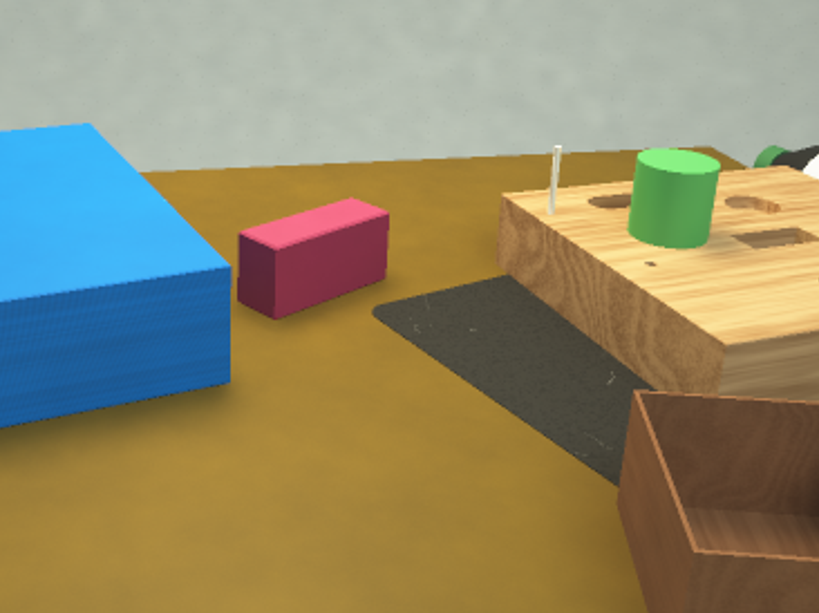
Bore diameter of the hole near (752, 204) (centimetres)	3.2
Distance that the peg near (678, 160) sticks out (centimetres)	4.3
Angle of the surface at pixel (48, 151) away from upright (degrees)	90
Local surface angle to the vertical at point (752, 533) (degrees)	90
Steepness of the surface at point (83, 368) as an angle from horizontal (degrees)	90
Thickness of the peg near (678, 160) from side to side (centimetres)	4.3
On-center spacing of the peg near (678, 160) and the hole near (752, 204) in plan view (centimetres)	8.4
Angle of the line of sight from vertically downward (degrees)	65
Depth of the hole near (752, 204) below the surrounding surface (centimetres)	0.8
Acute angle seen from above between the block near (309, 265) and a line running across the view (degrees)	48
